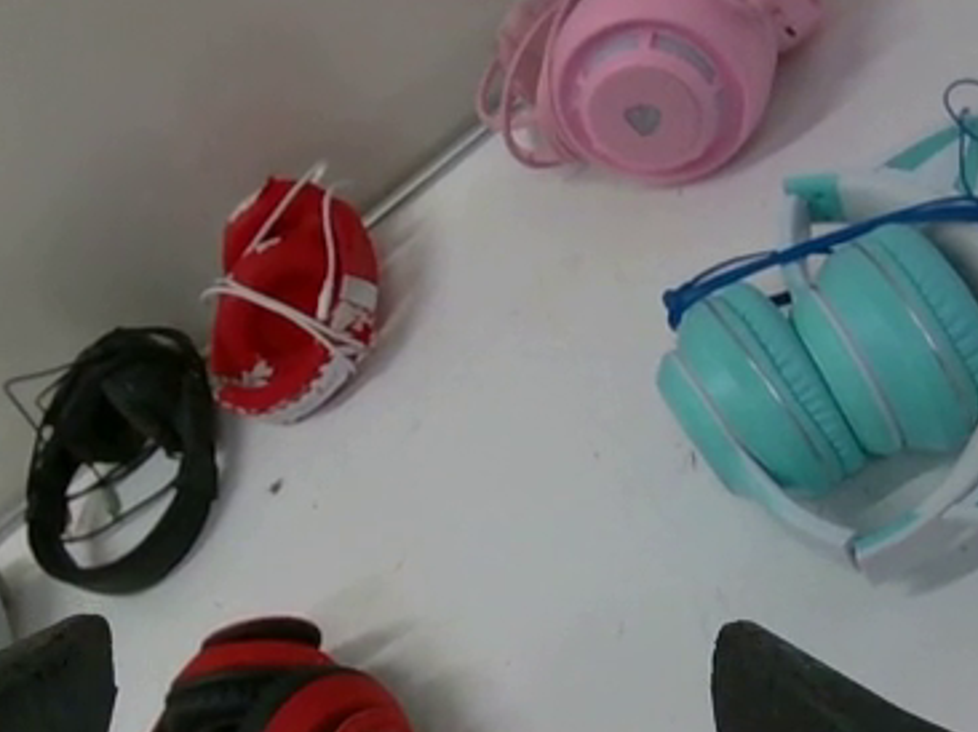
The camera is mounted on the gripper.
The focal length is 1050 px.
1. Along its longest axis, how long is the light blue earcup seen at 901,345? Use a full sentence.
A ruler laid along the light blue earcup seen at 901,345 would read about 3.1 inches.
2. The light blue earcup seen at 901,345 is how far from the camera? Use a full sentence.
The estimated depth of the light blue earcup seen at 901,345 from the camera is 13.7 inches.
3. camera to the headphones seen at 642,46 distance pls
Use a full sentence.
Along the camera's viewing axis, the headphones seen at 642,46 are 18.4 inches out.
